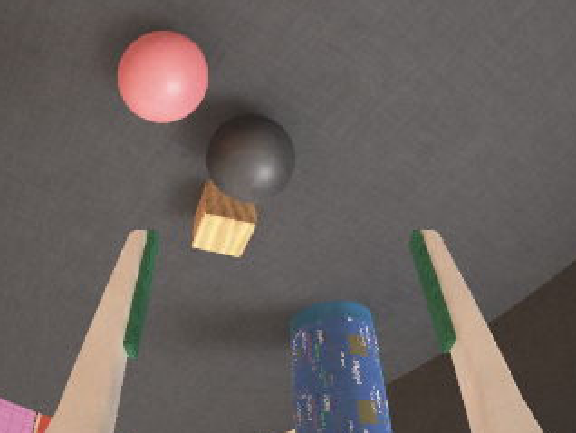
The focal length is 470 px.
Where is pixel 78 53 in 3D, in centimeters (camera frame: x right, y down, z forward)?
(-10.0, -7.6, 19.7)

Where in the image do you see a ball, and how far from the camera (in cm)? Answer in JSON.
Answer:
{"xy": [250, 158], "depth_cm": 20.1}

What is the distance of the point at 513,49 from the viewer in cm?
21.0

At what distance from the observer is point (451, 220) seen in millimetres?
296

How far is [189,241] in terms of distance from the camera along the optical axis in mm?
294

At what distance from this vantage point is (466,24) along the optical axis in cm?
20.0

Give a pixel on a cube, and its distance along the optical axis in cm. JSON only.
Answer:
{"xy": [221, 223], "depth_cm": 24.3}

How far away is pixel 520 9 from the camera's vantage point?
0.639 feet

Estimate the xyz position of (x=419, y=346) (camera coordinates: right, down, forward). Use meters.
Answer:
(0.122, 0.124, 0.417)

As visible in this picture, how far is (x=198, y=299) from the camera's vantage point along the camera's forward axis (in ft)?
1.116

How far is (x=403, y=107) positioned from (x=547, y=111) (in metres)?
0.093

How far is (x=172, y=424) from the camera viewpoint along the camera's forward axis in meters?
0.539

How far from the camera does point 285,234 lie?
0.293 metres
